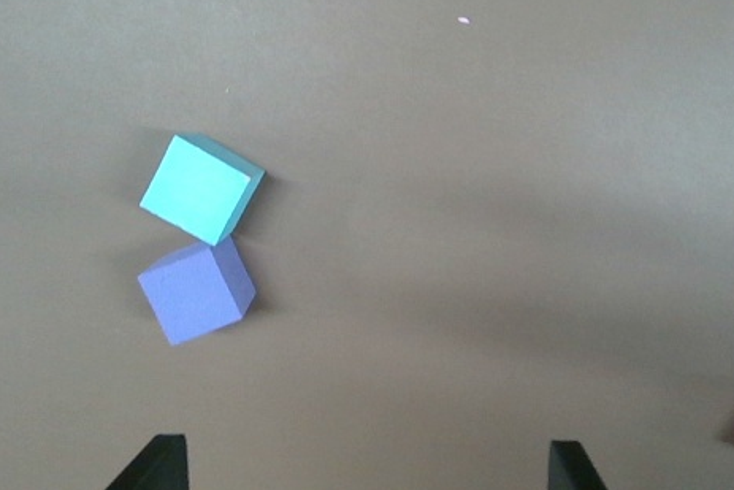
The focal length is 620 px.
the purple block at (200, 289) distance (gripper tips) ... 0.328 meters
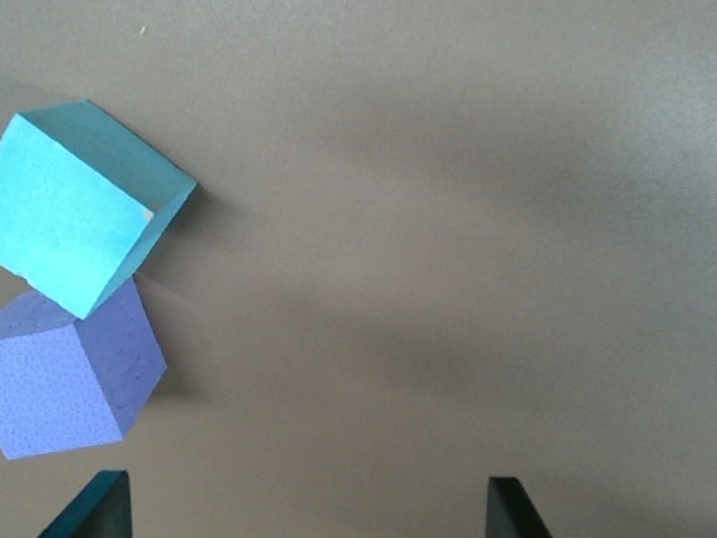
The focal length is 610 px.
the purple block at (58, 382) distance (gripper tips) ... 0.150 meters
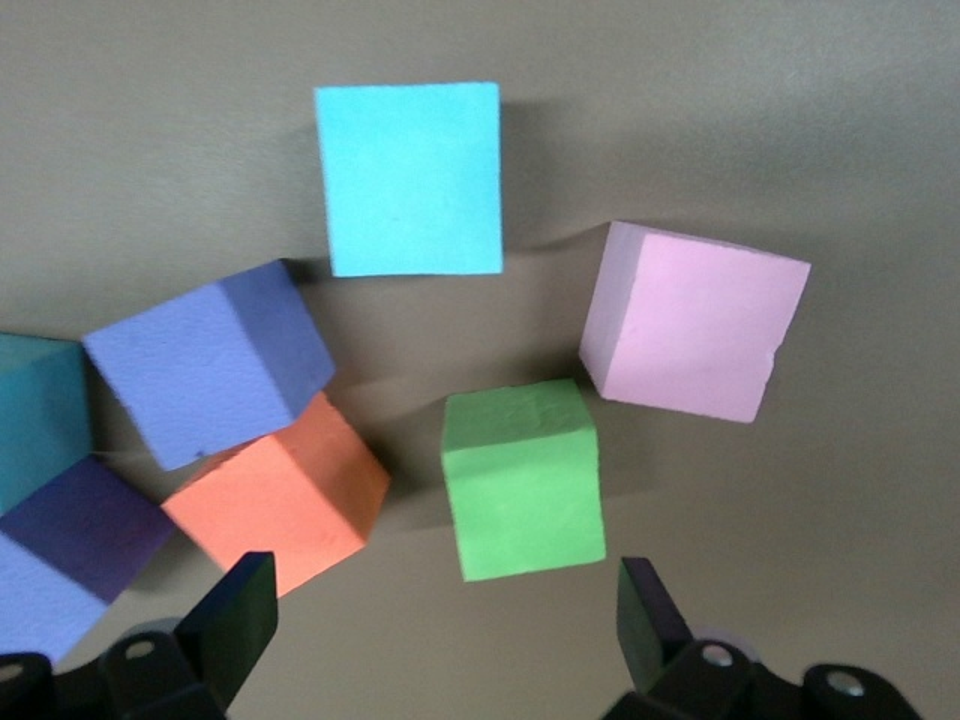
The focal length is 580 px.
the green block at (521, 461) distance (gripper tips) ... 0.071 meters
